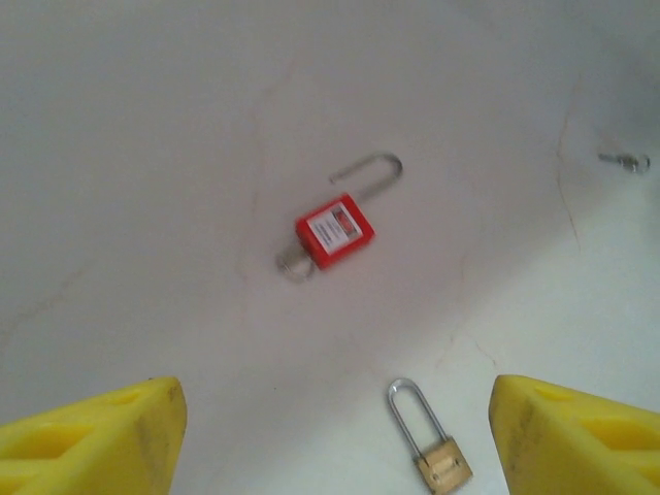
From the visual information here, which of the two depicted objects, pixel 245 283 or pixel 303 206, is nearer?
pixel 245 283

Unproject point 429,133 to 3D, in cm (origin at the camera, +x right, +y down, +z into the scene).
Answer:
(8.4, -9.7, 34.5)

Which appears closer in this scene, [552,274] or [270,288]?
[270,288]

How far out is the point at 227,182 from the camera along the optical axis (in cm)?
31.2

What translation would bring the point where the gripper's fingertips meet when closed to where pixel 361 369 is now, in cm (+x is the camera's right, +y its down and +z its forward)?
(2.0, 5.0, 18.6)

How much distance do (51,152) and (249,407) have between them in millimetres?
242

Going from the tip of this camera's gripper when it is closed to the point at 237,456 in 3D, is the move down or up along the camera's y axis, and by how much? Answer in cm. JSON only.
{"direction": "down", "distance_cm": 9.8}

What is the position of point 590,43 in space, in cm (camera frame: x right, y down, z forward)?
(25.7, -20.1, 39.6)

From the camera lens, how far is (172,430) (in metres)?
0.089

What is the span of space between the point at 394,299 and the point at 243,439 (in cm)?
13.9

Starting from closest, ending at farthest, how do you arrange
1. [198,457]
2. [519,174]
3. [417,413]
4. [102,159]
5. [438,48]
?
[198,457]
[417,413]
[102,159]
[519,174]
[438,48]

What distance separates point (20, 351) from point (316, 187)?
230 millimetres

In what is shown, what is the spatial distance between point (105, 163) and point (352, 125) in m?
0.196

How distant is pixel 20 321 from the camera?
26.7 cm

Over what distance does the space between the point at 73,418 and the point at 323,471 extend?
0.221 m

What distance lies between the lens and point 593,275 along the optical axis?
31.9 centimetres

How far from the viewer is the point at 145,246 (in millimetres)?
291

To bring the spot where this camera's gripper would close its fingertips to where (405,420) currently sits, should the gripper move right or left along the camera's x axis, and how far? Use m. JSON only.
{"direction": "right", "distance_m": 0.049}

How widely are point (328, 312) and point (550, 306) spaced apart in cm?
17.0

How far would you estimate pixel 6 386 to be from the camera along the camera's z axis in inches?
10.01

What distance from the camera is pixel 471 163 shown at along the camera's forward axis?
0.340 meters

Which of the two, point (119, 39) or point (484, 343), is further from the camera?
point (119, 39)

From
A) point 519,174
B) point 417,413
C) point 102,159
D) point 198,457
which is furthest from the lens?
point 519,174

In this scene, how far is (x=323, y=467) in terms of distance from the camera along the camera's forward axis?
0.258 meters

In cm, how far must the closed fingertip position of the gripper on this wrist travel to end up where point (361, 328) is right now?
19.7

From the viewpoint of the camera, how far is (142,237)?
29.2 cm

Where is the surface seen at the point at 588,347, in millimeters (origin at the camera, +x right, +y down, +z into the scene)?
(193, 75, 301)
